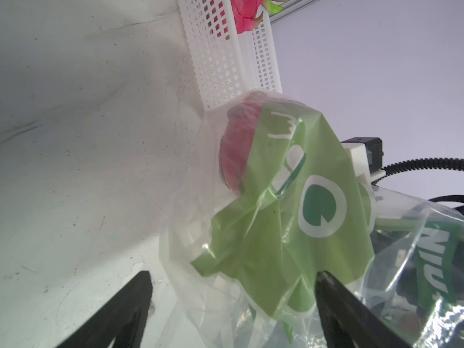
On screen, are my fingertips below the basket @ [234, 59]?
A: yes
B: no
A
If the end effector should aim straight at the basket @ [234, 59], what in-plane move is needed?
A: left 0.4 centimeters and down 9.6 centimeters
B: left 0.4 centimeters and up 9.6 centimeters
B
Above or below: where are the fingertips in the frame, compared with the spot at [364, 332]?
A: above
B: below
A
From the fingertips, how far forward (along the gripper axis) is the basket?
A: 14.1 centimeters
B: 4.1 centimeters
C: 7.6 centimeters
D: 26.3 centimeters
D
